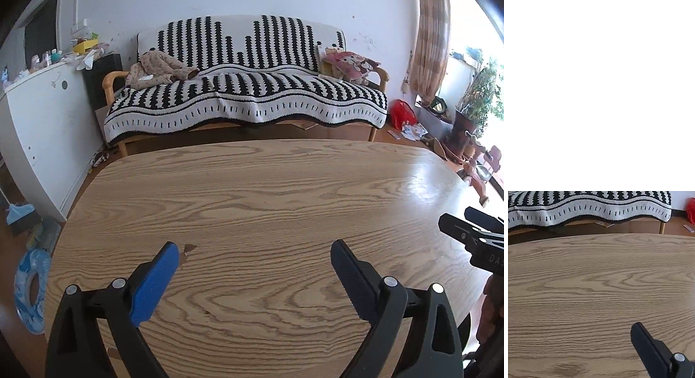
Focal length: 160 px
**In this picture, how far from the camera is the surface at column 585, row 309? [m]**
0.276 m

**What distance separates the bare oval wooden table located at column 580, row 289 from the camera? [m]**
0.310 m

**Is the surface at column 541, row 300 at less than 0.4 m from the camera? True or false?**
true

